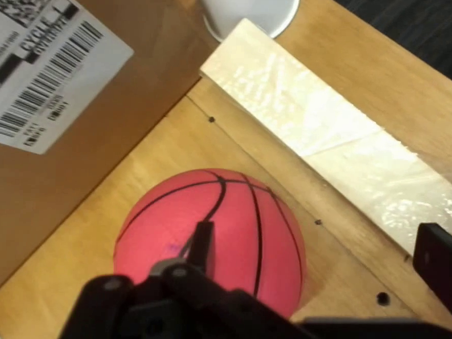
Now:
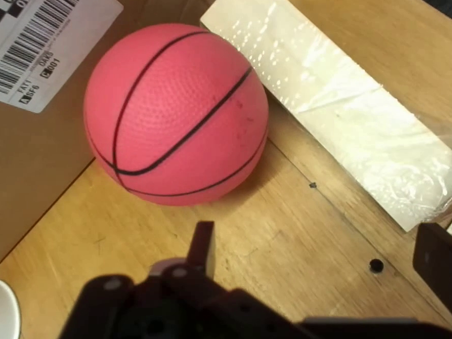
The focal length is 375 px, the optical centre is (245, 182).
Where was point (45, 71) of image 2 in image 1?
[53, 114]
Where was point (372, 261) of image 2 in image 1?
[379, 295]
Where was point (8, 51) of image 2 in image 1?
[20, 97]
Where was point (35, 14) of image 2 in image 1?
[50, 60]
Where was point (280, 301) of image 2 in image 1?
hidden
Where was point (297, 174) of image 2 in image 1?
[302, 211]
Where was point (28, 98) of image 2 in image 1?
[33, 140]
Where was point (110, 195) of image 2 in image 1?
[107, 232]
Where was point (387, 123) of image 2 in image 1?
[389, 166]
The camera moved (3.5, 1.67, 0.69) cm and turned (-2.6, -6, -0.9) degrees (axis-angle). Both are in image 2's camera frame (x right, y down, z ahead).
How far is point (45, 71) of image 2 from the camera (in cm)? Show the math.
Same point in image 1: (53, 114)
Lens distortion: small
Without the rotation = (53, 114) rotated by (2.6, 6, 0.9) degrees = (100, 97)
Disparity in x = 100 - 45 = 55 px
Pixels from centre = 100 - 245 = -145 px
Depth = (focal length * move right - pixels from centre * move ahead) / disparity = (375 * 3.5 - (-145) * 0.69) / 55 = (1312.5 - (-100.05)) / 55 = 1412.55 / 55 = 25.7 cm
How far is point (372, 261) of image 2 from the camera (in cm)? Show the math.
Same point in image 1: (379, 295)
Lens distortion: small
Without the rotation = (379, 295) rotated by (2.6, 6, 0.9) degrees = (421, 284)
Disparity in x = 421 - 372 = 49 px
Pixels from centre = 421 - 245 = 176 px
Depth = (focal length * move right - pixels from centre * move ahead) / disparity = (375 * 3.5 - 176 * 0.69) / 49 = (1312.5 - 121.44) / 49 = 1191.06 / 49 = 24.3 cm
